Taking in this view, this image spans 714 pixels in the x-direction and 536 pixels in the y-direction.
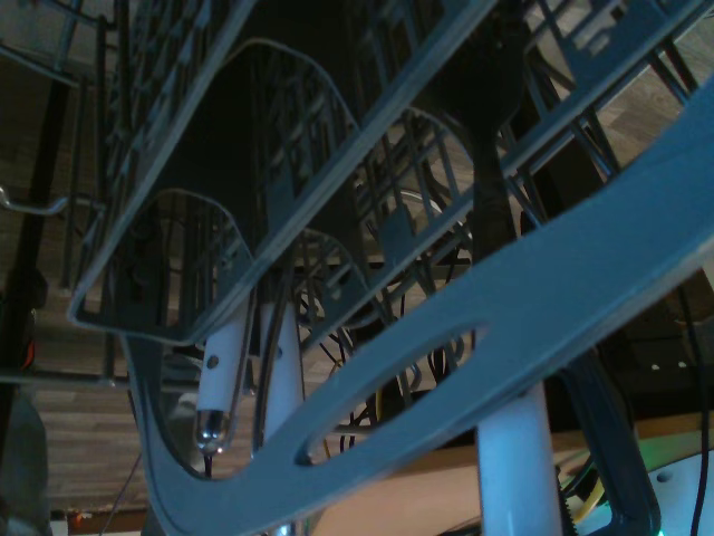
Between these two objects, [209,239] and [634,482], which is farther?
[634,482]

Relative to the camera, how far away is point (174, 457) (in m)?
0.20

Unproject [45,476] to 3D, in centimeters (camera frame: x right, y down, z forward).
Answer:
(-71.2, 45.3, 149.6)

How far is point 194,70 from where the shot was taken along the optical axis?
0.519ft

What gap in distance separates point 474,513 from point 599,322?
1.513ft

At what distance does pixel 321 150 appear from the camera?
18.8 centimetres

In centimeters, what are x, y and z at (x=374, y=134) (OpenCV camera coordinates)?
(0.2, -3.5, 16.8)

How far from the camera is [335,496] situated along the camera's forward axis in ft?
0.43

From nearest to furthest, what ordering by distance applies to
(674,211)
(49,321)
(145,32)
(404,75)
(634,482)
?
1. (674,211)
2. (404,75)
3. (145,32)
4. (634,482)
5. (49,321)

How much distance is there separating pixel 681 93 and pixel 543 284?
0.14m

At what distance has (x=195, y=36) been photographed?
166 millimetres

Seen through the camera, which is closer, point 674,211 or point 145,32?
point 674,211

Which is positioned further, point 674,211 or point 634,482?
point 634,482

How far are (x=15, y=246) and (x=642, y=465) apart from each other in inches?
52.11

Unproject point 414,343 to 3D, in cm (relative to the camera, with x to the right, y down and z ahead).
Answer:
(0.9, 1.3, 11.8)

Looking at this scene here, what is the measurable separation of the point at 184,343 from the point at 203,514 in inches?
3.03

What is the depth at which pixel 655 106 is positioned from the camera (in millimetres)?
1406

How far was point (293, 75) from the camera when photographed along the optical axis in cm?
21.3

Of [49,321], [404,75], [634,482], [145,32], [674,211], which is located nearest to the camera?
[674,211]

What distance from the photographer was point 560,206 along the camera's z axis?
2.146 ft

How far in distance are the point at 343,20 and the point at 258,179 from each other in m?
0.06

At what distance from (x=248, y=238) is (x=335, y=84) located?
63mm

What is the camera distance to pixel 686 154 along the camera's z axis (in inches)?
3.24
